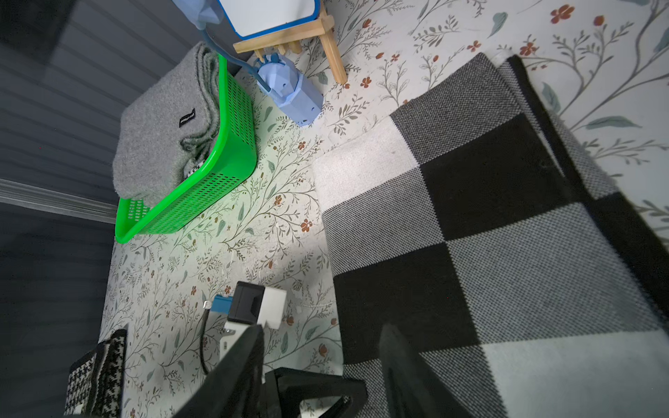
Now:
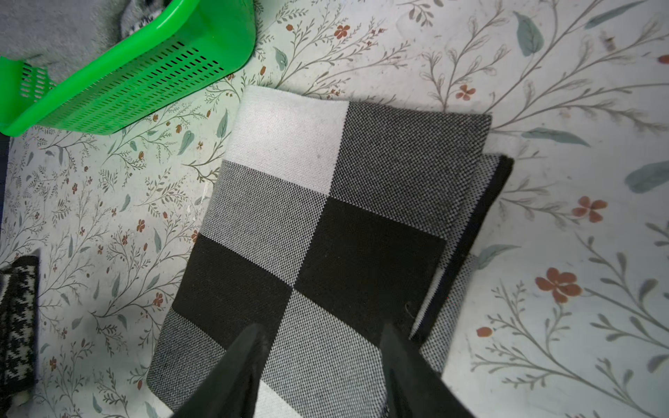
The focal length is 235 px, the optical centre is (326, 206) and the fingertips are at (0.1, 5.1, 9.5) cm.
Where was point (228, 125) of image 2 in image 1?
[244, 211]
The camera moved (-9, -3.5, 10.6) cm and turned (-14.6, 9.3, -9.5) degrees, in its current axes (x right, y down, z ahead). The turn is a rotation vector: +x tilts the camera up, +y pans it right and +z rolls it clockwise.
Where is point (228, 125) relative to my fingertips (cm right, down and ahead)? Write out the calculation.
Same point in image 1: (244, 211)
Lens distortion: small
With the camera's turn undone = (244, 211) rotated by (14.6, -9.3, 9.5) degrees = (200, 129)
Disparity in x = 200 − 228 = -28 px
Pixels from centre = 200 − 326 = -126 px
Depth = (focal length × move right − pixels from centre × move ahead) / disparity = (235 × (-9) − (-126) × 10.6) / (-28) = (-2115 − (-1335.6)) / (-28) = -779.4 / (-28) = 27.8 cm
Right of the camera ≈ -11.6 cm
Down from the camera ≈ -8.9 cm
From the fingertips = (right, down, depth) − fingertips = (-11.6, -8.9, 27.8) − (0.1, 5.1, 9.5) = (-11.7, -14.0, 18.3) cm
Between the fingers? no
